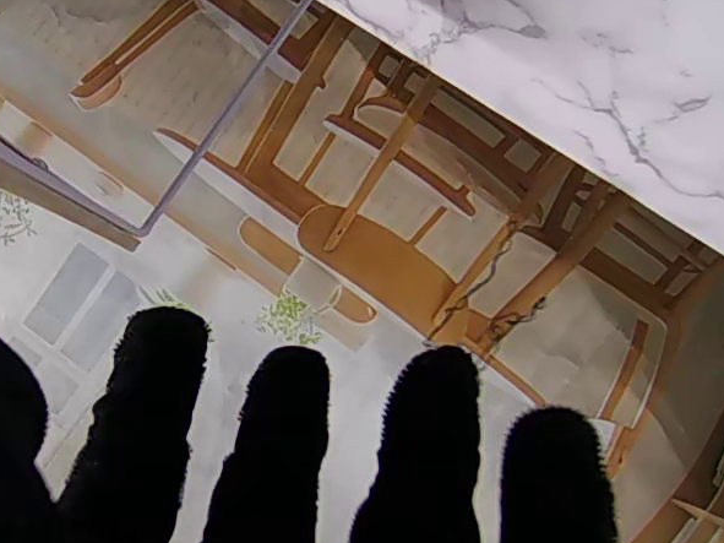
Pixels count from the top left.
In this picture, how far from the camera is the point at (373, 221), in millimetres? 627 millimetres
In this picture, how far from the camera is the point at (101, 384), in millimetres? 585 millimetres
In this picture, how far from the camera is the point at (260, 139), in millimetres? 619 millimetres
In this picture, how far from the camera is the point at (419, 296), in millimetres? 626 millimetres
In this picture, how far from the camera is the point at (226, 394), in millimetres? 604 millimetres
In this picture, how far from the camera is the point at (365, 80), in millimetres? 634 millimetres
